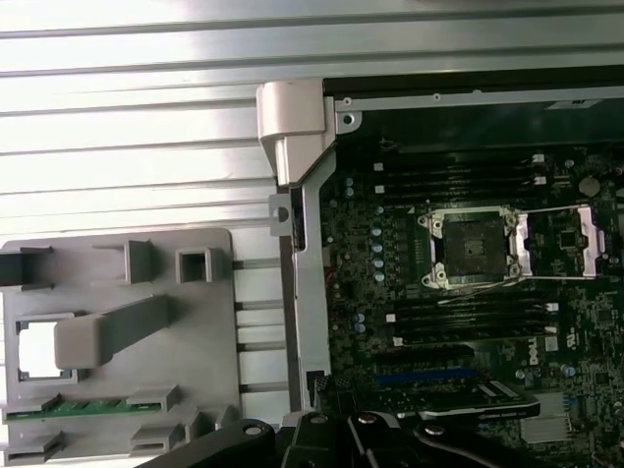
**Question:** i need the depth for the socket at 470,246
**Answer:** 36.1 cm

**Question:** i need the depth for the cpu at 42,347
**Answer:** 34.8 cm

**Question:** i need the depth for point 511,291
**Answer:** 36.1 cm

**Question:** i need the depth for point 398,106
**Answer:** 21.5 cm

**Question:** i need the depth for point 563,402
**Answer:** 35.5 cm

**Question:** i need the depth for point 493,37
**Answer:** 39.3 cm

